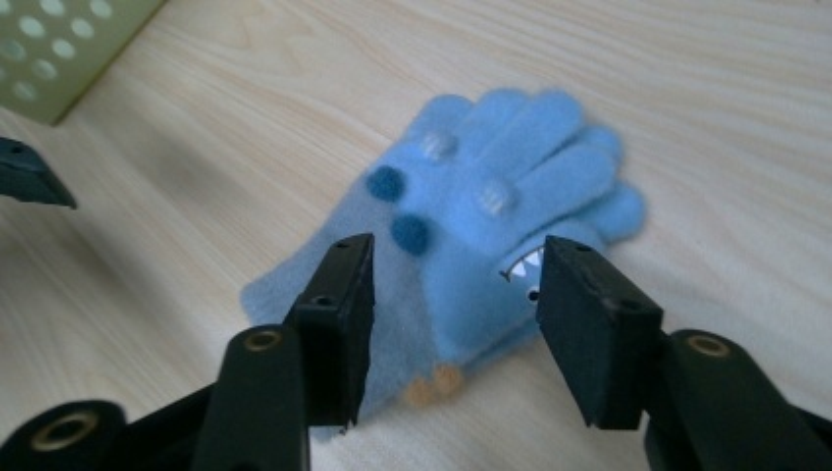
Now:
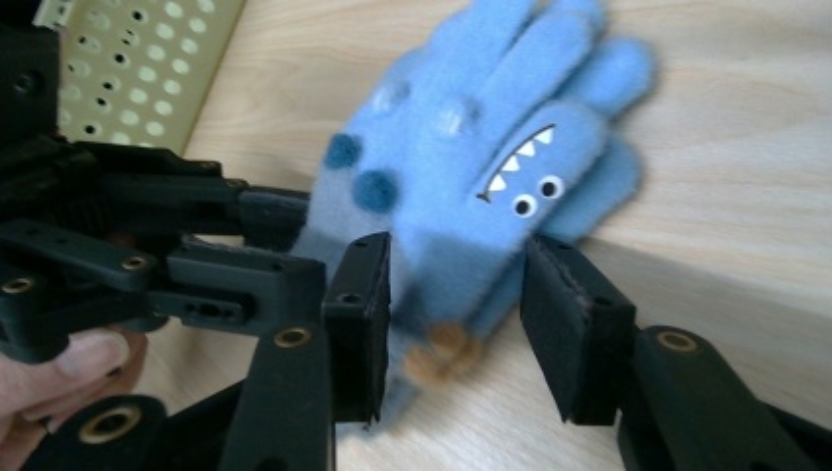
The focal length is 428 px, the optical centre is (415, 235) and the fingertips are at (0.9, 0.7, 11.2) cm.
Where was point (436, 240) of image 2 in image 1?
[459, 298]
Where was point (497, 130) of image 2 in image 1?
[527, 224]
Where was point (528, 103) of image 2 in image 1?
[557, 212]
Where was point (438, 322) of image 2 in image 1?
[445, 363]
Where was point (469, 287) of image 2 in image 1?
[478, 344]
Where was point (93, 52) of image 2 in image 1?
out of view
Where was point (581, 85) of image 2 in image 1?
[597, 212]
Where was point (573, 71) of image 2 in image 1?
[595, 201]
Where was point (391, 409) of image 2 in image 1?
[366, 412]
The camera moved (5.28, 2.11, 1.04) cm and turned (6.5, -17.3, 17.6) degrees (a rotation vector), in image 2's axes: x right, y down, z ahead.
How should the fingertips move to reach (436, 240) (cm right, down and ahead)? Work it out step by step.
Same point in image 1: (459, 298)
Lens distortion: small
Corrected for the turn = (459, 298) rotated by (-6.5, 17.3, -17.6) degrees = (627, 317)
Parallax in x = 627 - 436 = 191 px
Pixels from centre = 627 - 415 = 212 px
Depth = (focal length * move right - pixels from centre * move ahead) / parallax = (428 * 5.28 - 212 * 1.04) / 191 = (2259.84 - 220.48) / 191 = 2039.36 / 191 = 10.7 cm
Right of the camera = (x - centre x) * depth / focal length = (436 - 415) * 10.7 / 428 = 0.5 cm
Down from the camera = (y - centre y) * depth / focal length = (240 - 235) * 10.7 / 428 = 0.1 cm
Offset = (right, down, depth) - fingertips = (0.5, 0.1, 10.7) - (0.9, 0.7, 11.2) = (-0.4, -0.6, -0.5) cm
Is that point where the fingertips would close? yes
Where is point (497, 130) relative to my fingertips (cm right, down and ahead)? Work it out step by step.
Same point in image 1: (527, 224)
Lens distortion: small
Corrected for the turn = (527, 224) rotated by (-6.5, 17.3, -17.6) degrees = (677, 214)
Parallax in x = 677 - 497 = 180 px
Pixels from centre = 677 - 415 = 262 px
Depth = (focal length * move right - pixels from centre * move ahead) / parallax = (428 * 5.28 - 262 * 1.04) / 180 = (2259.84 - 272.48) / 180 = 1987.36 / 180 = 11.0 cm
Right of the camera = (x - centre x) * depth / focal length = (497 - 415) * 11.0 / 428 = 2.1 cm
Down from the camera = (y - centre y) * depth / focal length = (130 - 235) * 11.0 / 428 = -2.7 cm
Offset = (right, down, depth) - fingertips = (2.1, -2.7, 11.0) - (0.9, 0.7, 11.2) = (1.2, -3.4, -0.2) cm
Is that point where the fingertips would close? no
